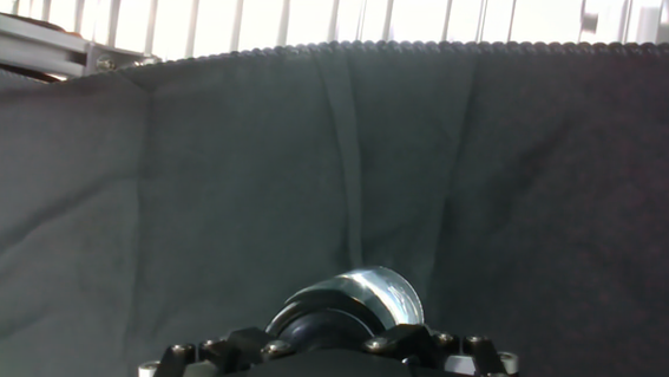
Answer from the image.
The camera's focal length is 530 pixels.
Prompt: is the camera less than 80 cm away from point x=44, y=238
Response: yes

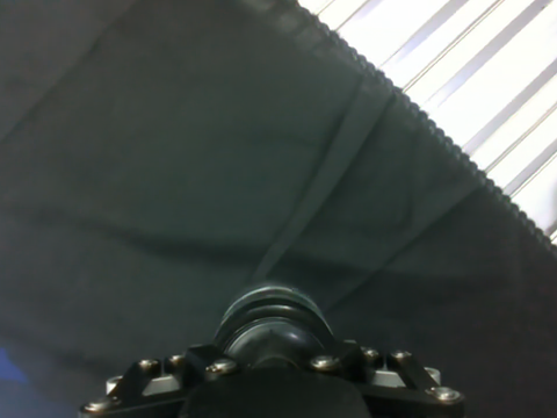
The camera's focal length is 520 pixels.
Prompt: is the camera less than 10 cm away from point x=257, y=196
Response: no

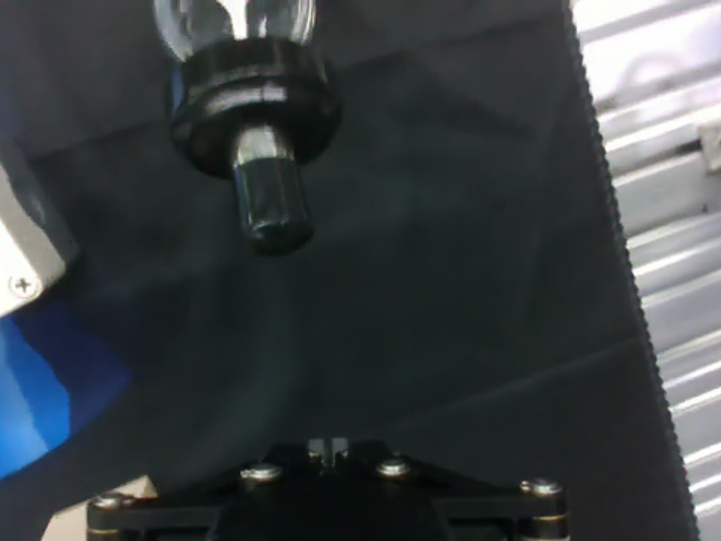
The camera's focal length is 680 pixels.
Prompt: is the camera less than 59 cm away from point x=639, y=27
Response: yes

